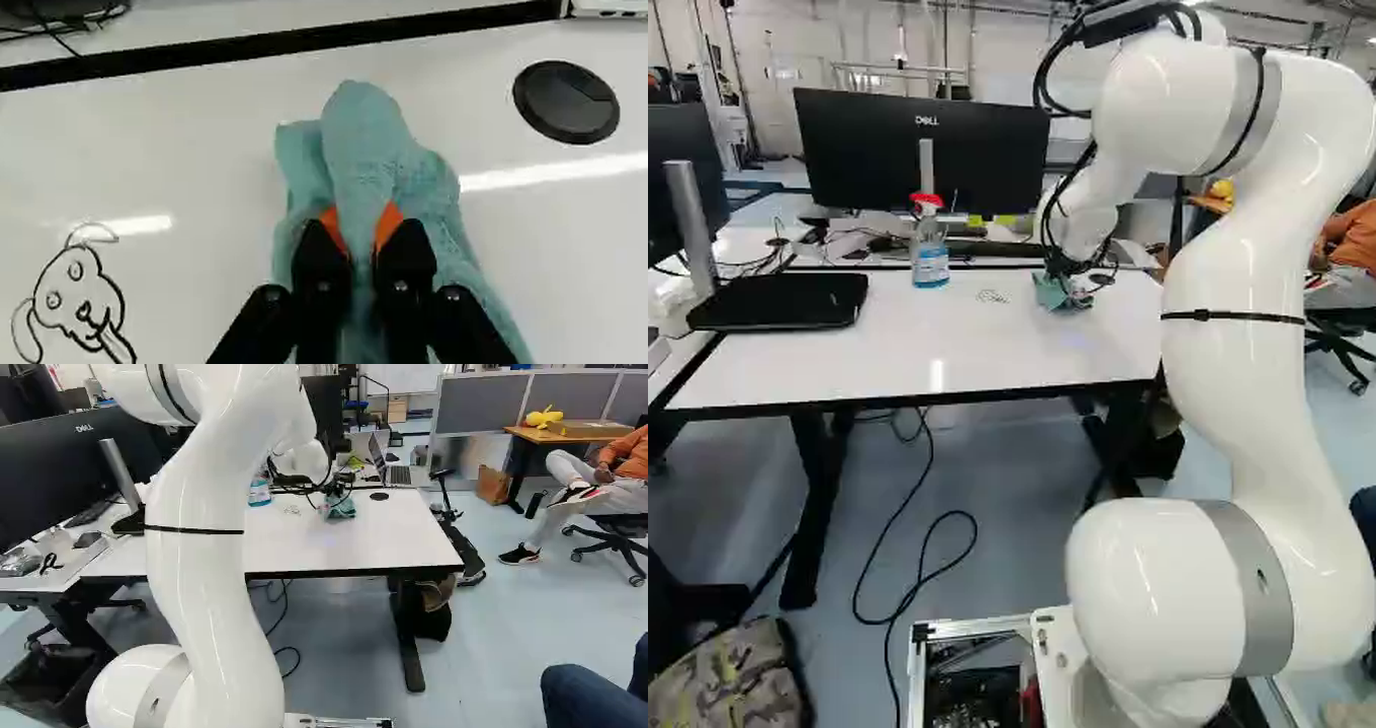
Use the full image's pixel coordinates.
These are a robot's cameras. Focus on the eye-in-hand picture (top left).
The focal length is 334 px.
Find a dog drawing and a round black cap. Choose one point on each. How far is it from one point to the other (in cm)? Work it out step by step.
Dog drawing: at (76, 302), depth ≈ 22.4 cm
Round black cap: at (567, 101), depth ≈ 29.4 cm
Difference across the image ≈ 40.4 cm
Depth difference = 29.4 - 22.4 = 7.0 cm
Distance = √(difference across the image² + depth difference²) = √(40.4² + 7.0²) = 41.0 cm
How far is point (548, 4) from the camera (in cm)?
35.0
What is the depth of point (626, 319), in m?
0.218
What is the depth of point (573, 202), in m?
0.255
